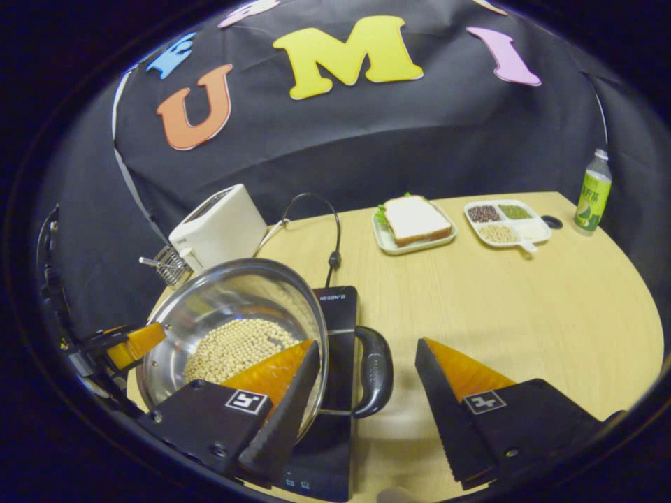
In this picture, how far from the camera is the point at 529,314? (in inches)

Approximately 8.3in.

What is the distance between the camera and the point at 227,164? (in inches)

23.0in or so.

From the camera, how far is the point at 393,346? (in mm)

Depth: 255mm.

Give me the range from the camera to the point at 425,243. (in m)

Around 0.362m.

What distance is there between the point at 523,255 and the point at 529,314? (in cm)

13.6cm

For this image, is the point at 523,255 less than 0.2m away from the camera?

no

